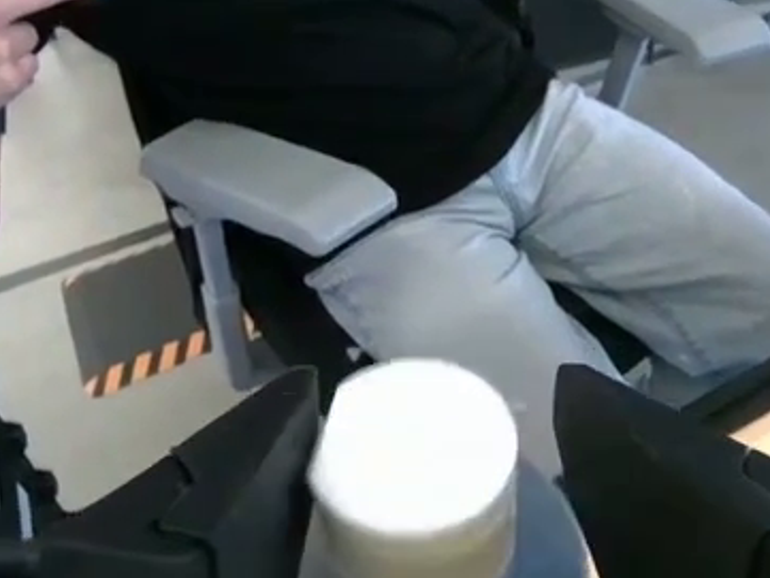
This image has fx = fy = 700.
Q1. Please estimate the fingertips' distance from the white-capped bottle @ (x=423, y=502).
A1. around 31 mm

